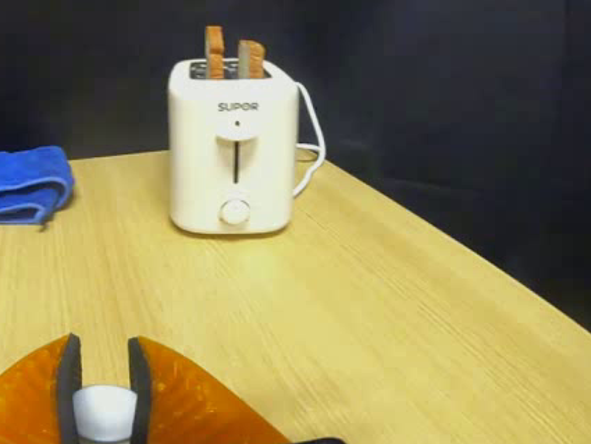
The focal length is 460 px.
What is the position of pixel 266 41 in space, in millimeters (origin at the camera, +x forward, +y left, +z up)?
(634, 29, 306)

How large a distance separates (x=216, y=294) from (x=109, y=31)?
1.415 feet

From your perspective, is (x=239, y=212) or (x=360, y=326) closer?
(x=360, y=326)

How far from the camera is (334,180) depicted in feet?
2.052

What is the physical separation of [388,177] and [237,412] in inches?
29.72

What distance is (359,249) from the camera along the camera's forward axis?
1.511 feet

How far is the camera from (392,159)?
808 millimetres

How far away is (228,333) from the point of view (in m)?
0.330

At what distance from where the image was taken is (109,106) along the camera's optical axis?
588 millimetres

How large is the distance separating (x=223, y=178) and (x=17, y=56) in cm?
36.5

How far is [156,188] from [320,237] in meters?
0.238

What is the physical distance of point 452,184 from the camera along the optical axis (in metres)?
0.794

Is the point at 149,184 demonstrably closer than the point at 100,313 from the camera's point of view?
No

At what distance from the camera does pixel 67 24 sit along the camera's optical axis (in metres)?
0.485

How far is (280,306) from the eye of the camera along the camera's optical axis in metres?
0.365

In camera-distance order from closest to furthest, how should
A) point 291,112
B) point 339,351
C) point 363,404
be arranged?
point 363,404 → point 339,351 → point 291,112

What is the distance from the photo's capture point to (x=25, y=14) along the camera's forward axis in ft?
1.466

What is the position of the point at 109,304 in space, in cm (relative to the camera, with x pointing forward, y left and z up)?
(34.0, 14.6, -8.1)

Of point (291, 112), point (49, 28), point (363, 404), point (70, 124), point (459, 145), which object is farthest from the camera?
point (459, 145)

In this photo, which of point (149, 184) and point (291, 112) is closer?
point (291, 112)

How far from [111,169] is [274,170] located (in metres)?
0.301

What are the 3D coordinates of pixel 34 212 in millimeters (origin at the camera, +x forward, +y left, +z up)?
(446, 295, 6)

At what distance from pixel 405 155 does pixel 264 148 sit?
443mm
